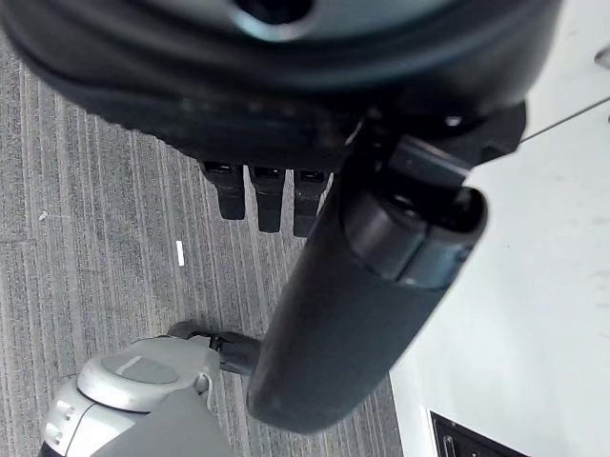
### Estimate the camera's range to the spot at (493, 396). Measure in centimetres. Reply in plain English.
Looks like 42.7 cm.

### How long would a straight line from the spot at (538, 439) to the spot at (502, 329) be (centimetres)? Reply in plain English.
It's about 13.7 cm.

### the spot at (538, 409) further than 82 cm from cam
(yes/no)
no

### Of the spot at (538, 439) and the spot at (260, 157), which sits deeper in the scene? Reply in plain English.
Farther: the spot at (538, 439)

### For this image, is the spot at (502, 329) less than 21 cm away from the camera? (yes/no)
no

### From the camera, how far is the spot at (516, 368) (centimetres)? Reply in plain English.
Close to 38.8 cm.

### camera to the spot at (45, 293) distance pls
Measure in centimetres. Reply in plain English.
51.4 cm.

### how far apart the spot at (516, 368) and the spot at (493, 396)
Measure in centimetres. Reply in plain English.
Roughly 7.0 cm in a straight line.

